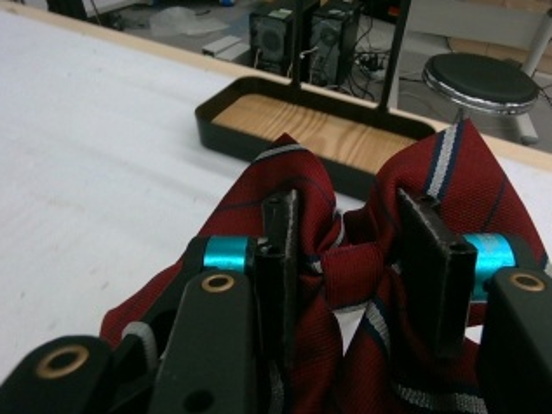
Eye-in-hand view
- From the camera's viewpoint, is the spot at (225, 103) closer in than the spot at (491, 106)? Answer yes or no.
= Yes.
- I want the one farther from the camera, the spot at (40, 275) or the spot at (54, 105).
= spot at (54, 105)
- The spot at (505, 70) to the spot at (40, 275), how far (centimeters)? Just the number.
= 122.8
- depth of the spot at (107, 232)
(Unit: centimeters) Just the number.
= 26.9
- Depth estimate for the spot at (505, 70), please. (Unit: centimeters) Just the number.
= 104.8
- Estimate the camera's range to the spot at (256, 86). (Unit: centimeters) Just the number.
= 38.8
- Estimate, in the real 3D scene, the distance from the spot at (256, 86) to the spot at (54, 105). (Unit: centimeters) Just the number.
= 20.0
